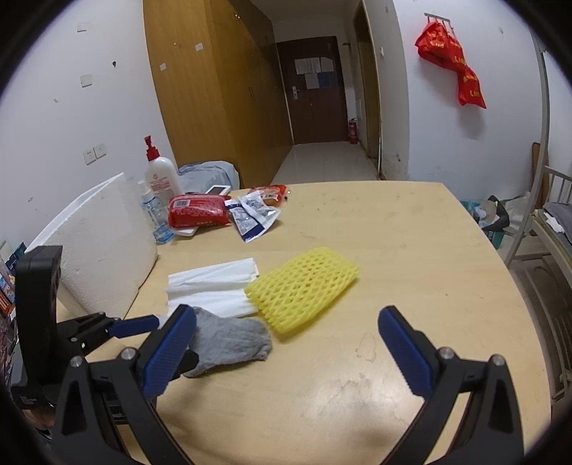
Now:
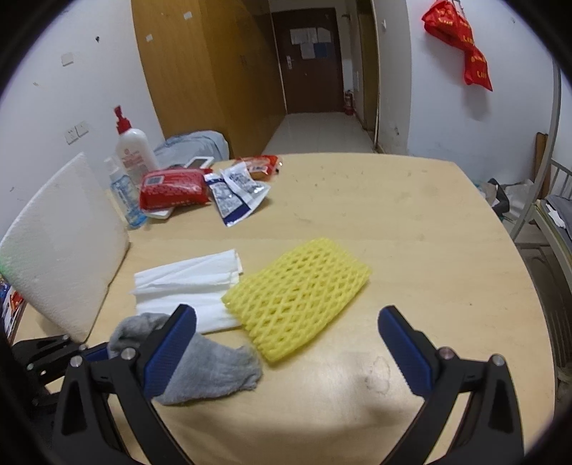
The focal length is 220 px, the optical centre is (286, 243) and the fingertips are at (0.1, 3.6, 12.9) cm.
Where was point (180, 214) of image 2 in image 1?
[204, 232]
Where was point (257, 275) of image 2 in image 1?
[271, 272]
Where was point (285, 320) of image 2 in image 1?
[292, 302]
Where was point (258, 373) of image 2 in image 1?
[269, 344]
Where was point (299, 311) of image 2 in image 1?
[303, 296]
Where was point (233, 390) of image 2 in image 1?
[249, 358]
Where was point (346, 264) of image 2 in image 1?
[339, 264]
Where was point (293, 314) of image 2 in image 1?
[298, 298]
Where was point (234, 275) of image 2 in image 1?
[253, 277]
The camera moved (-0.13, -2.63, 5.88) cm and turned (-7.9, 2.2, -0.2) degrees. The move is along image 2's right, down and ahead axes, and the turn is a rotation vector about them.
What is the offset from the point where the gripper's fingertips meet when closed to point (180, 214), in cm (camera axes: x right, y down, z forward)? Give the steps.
Same point in image 1: (204, 232)
Lens distortion: too large to triangulate
Depth by eye ≈ 30.4 cm
Right of the camera ≈ -16.1 cm
Down from the camera ≈ -4.4 cm
Offset = (right, down, depth) - fingertips = (-16.1, -4.4, 30.4) - (0.1, 3.6, 12.9) = (-16.2, -8.0, 17.5) cm
Between the fingers? no
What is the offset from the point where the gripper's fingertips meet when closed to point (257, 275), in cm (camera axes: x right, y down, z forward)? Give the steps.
Same point in image 1: (271, 272)
Lens distortion: small
Without the rotation = (271, 272) rotated by (7.9, -2.2, 0.2) degrees = (263, 241)
Shift in y = 241 - 275 = -34 px
Pixels from centre = 241 - 243 = -2 px
Depth = (focal length * move down - pixels from centre * move ahead) / shift = (220 * (-2.63) - (-2) * 5.88) / (-34) = (-578.6 - (-11.76)) / (-34) = -566.84 / (-34) = 16.7 cm
Right of the camera = (x - centre x) * depth / focal length = (257 - 286) * 16.7 / 220 = -2.2 cm
Down from the camera = (y - centre y) * depth / focal length = (275 - 243) * 16.7 / 220 = 2.4 cm
Offset = (right, down, depth) - fingertips = (-2.2, 2.4, 16.7) - (0.1, 3.6, 12.9) = (-2.3, -1.2, 3.8) cm
Between the fingers? no
